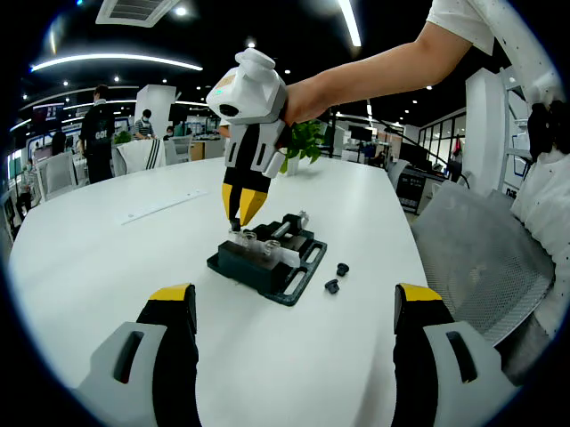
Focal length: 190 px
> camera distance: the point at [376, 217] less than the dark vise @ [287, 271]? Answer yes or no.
No
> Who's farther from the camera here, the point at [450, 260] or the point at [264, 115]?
point at [450, 260]
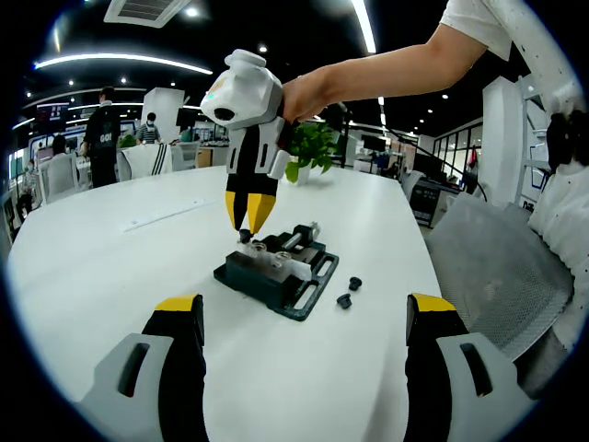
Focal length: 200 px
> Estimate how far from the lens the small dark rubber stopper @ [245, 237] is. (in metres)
0.226
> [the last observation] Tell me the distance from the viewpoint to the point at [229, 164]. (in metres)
0.231
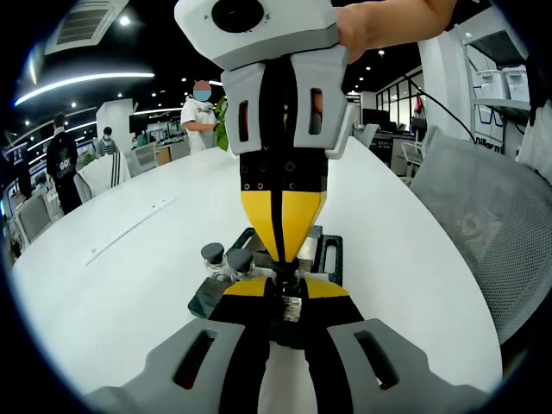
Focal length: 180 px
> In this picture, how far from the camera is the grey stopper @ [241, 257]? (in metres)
0.123
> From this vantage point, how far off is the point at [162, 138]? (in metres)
4.839
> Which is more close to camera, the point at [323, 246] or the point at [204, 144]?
point at [323, 246]
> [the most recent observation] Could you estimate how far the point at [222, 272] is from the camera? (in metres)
0.128
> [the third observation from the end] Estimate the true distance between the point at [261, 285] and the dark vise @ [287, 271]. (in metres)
0.040
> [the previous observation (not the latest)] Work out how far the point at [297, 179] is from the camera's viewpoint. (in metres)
0.825
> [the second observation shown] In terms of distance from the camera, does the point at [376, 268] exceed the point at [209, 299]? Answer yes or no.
Yes
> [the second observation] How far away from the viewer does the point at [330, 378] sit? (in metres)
0.125
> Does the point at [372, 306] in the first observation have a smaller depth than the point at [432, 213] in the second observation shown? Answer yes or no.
Yes
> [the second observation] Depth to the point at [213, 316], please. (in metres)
0.176
